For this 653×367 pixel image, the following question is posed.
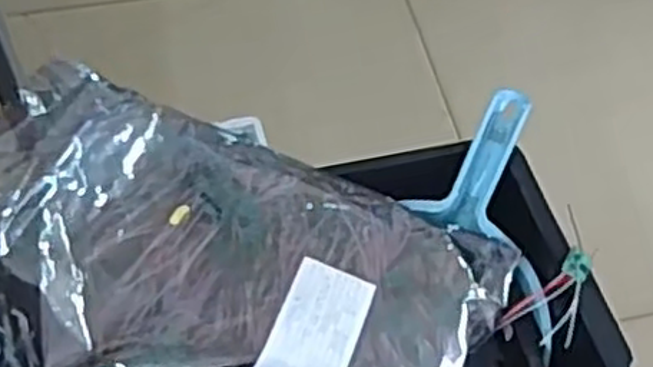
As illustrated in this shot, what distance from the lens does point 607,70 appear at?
1.685 m

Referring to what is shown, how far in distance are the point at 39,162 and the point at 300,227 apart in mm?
176

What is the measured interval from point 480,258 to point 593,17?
1.142 m

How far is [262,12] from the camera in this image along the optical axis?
1.647m

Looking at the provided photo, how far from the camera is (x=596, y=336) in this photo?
0.637 metres

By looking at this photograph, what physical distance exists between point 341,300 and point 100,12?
1.081 metres

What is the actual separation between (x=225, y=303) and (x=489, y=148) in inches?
9.66

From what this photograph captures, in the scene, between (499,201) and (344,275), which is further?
(499,201)

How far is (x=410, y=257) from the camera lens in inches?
25.72

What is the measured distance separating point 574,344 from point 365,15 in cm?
111.3

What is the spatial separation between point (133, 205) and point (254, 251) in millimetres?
87

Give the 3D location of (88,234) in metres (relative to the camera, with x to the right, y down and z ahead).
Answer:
(-0.155, 0.034, 0.606)

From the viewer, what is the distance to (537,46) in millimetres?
1695

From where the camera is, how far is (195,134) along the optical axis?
682 millimetres

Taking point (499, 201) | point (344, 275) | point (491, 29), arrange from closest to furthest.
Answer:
point (344, 275)
point (499, 201)
point (491, 29)

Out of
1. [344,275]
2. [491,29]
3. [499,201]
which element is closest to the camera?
[344,275]

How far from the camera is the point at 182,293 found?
0.635m

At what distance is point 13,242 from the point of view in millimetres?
570

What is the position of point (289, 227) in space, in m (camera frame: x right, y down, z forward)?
(-0.025, 0.031, 0.643)

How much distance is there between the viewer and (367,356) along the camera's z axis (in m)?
0.610

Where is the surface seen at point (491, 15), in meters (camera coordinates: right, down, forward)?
(0.302, -0.305, 1.696)

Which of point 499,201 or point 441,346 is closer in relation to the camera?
point 441,346
